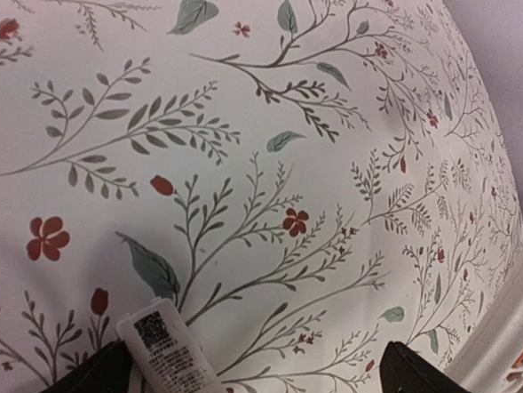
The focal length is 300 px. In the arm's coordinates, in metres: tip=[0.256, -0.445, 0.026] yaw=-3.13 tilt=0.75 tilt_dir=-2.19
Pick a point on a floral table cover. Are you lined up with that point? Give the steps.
Floral table cover: pixel (287, 168)
Spot straight below the gripper: (224, 346)
Gap right in the picture ≈ 0.031 m
Gap up in the picture ≈ 0.079 m
Picture right, in the arm's axes = (cos(yaw), sin(yaw)) = (cos(-3.13), sin(-3.13)) = (-1.000, -0.012)
Picture up, in the arm's axes = (-sin(yaw), cos(yaw)) = (0.012, -1.000)
Move = gap right * picture right + gap up * picture up = 0.031 * (-1.000, -0.012) + 0.079 * (0.012, -1.000) = (-0.030, -0.079) m
Goal = tip + move = (0.256, -0.445) + (-0.030, -0.079) = (0.226, -0.524) m
Distance to move = sqrt((-0.030)^2 + (-0.079)^2) = 0.085 m
Lined up (within 0.02 m)? 0.085 >= 0.02, so no
